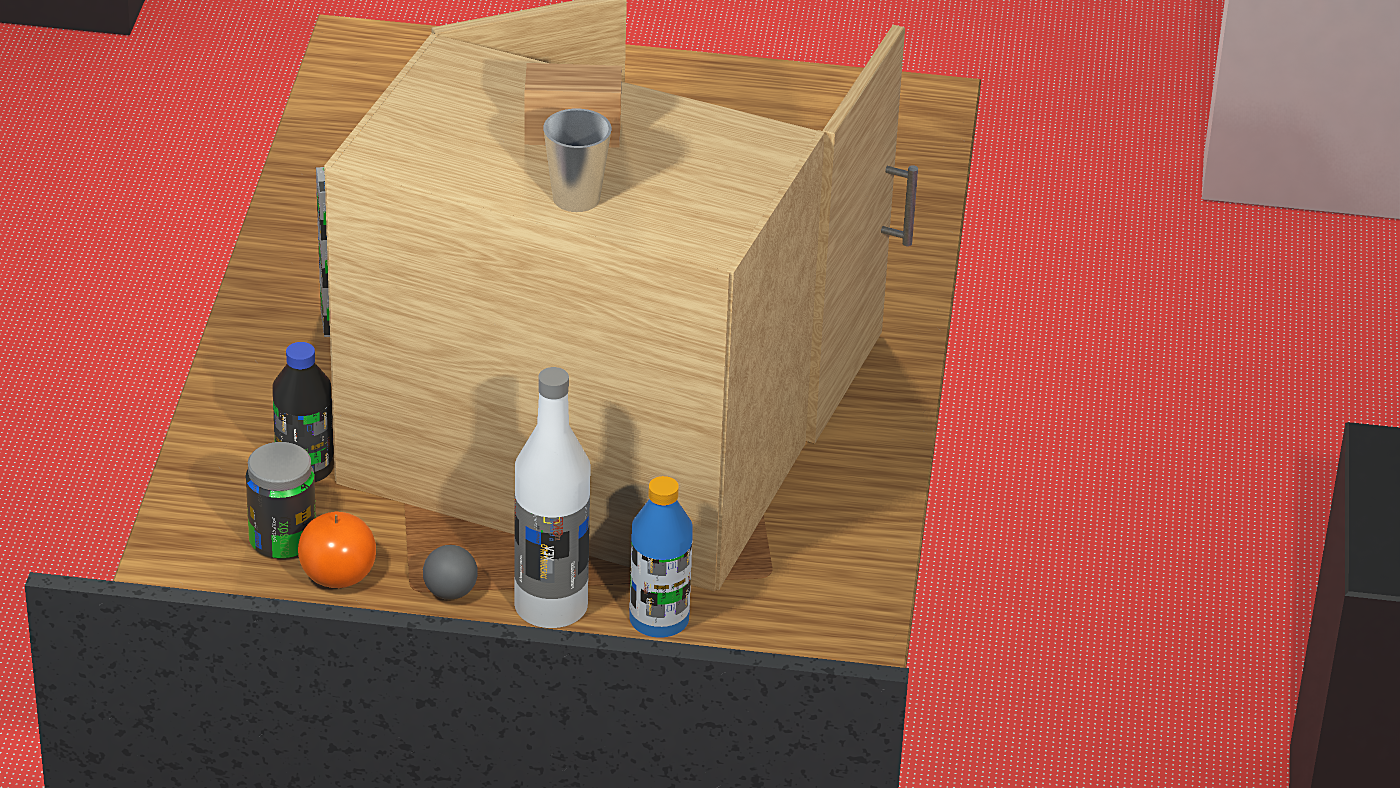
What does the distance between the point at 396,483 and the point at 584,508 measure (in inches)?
11.58

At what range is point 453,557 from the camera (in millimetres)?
4133

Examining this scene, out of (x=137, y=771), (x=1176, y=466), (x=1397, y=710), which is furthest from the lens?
(x=1176, y=466)

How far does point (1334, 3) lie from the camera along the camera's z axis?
589.6cm

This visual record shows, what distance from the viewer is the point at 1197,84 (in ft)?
20.963

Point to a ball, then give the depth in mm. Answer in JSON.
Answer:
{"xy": [450, 572], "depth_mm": 4128}

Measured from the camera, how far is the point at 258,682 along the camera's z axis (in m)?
3.883

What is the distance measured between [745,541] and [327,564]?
0.445 metres

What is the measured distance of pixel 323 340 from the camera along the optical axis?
14.751ft

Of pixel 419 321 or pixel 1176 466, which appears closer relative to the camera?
pixel 419 321

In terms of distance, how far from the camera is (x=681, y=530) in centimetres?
405.9

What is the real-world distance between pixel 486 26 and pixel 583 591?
2.011 ft

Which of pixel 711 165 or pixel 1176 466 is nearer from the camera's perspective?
pixel 711 165

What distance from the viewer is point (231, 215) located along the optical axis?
6.038m

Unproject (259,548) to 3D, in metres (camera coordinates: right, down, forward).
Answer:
(-0.460, 0.161, 4.202)

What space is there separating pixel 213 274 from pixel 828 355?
5.944 ft

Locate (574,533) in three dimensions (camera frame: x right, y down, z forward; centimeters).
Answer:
(-12.7, 14.1, 406.7)

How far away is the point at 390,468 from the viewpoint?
13.976ft

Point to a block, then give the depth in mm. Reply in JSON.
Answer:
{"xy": [571, 93], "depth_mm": 4046}
